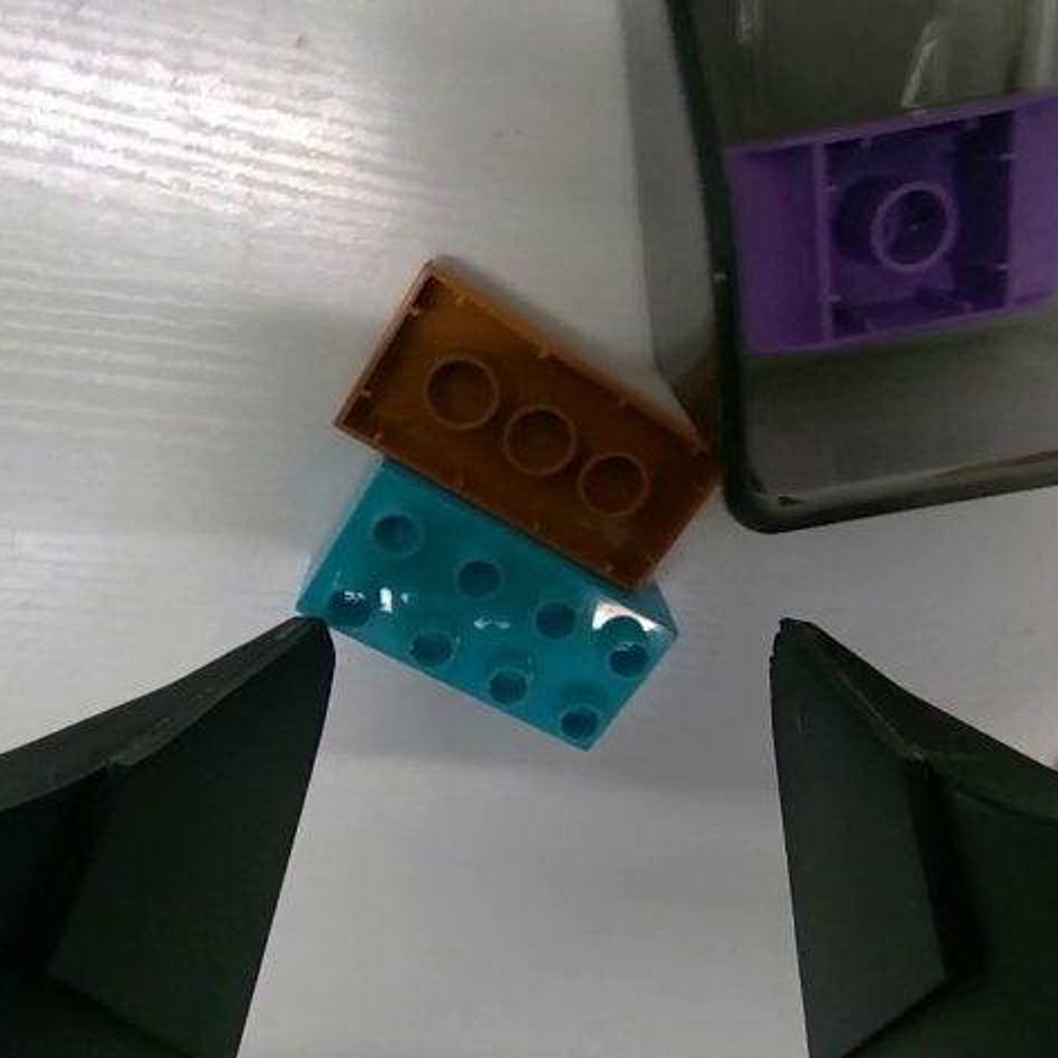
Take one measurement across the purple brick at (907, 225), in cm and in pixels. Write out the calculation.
True span ≈ 3.1 cm
Edge pixels: (889, 121), (925, 328)
Span in the image = √((925 - 889)² + (328 - 121)²) = 210 px
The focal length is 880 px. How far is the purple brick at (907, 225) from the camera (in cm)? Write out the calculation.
Distance from the camera = focal length × true span / span in the image = 880 × 3.1 / 210 = 13.0 cm
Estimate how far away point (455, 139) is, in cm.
14.3
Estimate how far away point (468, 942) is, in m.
0.22
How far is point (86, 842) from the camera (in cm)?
8.1
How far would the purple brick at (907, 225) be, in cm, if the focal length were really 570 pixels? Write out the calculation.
Distance from the camera = focal length × true span / span in the image = 570 × 3.1 / 210 = 8.4 cm
